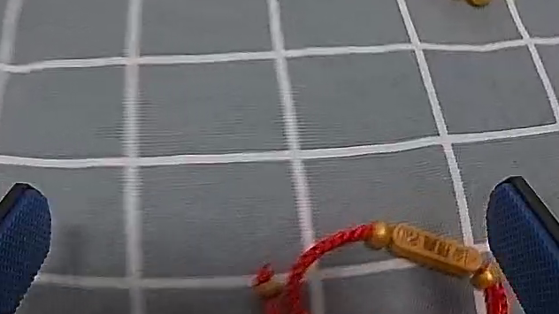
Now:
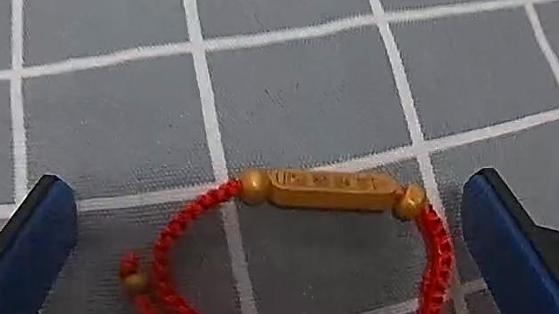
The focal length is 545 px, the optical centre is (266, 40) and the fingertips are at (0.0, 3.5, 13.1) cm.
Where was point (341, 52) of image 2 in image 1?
[413, 165]
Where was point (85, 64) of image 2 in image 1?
[195, 160]
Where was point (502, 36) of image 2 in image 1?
[541, 157]
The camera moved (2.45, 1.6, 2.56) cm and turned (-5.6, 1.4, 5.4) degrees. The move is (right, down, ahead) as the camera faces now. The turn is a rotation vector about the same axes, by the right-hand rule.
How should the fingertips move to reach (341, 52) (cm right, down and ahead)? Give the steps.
Same point in image 1: (413, 165)
Lens distortion: too large to triangulate
Estimated depth: about 13.9 cm
Right of the camera = (x - centre x) * depth / focal length = (341 - 266) * 13.9 / 545 = 1.9 cm
Down from the camera = (y - centre y) * depth / focal length = (52 - 40) * 13.9 / 545 = 0.3 cm
From the fingertips = (right, down, depth) - fingertips = (1.9, 0.3, 13.9) - (0.0, 3.5, 13.1) = (1.9, -3.2, 0.8) cm
If I closed now, would that point be between the fingertips? no
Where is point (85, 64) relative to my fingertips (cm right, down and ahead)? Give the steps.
Same point in image 1: (195, 160)
Lens distortion: small
With the camera's turn undone = (195, 160) rotated by (5.6, -1.4, -5.4) degrees = (192, 112)
Shift in x = 192 - 85 = 107 px
Pixels from centre = 192 - 266 = -74 px
Depth = (focal length * move right - pixels from centre * move ahead) / shift = (545 * 2.45 - (-74) * 2.56) / 107 = (1335.25 - (-189.44)) / 107 = 1524.69 / 107 = 14.2 cm
Right of the camera: about -4.9 cm
Down from the camera: about 0.6 cm
From the fingertips = (right, down, depth) - fingertips = (-4.9, 0.6, 14.2) - (0.0, 3.5, 13.1) = (-4.9, -2.9, 1.1) cm
If I closed now, would that point be between the fingertips? no
